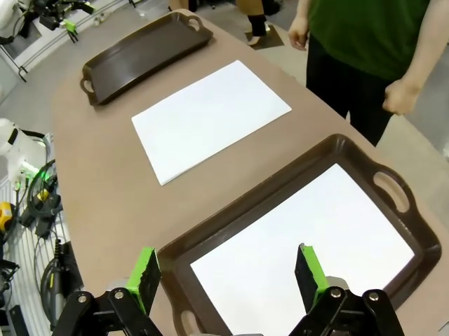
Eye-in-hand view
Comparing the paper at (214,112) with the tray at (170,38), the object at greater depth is the tray.
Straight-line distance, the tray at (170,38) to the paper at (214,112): 38.5 cm.
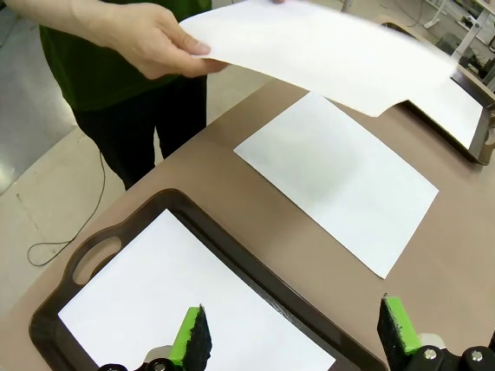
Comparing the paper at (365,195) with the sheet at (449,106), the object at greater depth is the sheet.
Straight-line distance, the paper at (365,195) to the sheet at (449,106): 37.1 cm.
